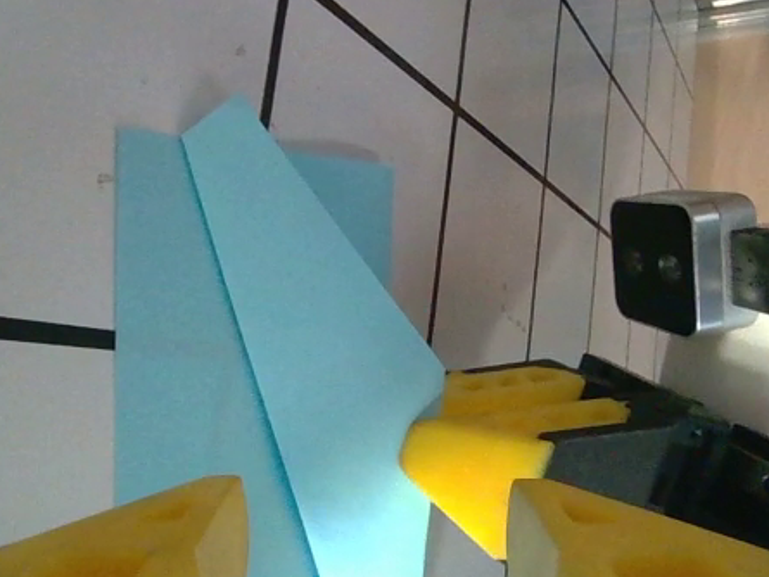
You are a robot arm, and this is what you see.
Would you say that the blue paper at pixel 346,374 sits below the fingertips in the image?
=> no
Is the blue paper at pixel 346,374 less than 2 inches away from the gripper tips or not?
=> no
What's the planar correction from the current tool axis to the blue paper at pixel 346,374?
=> left by 0.3 inches, then down by 1.5 inches
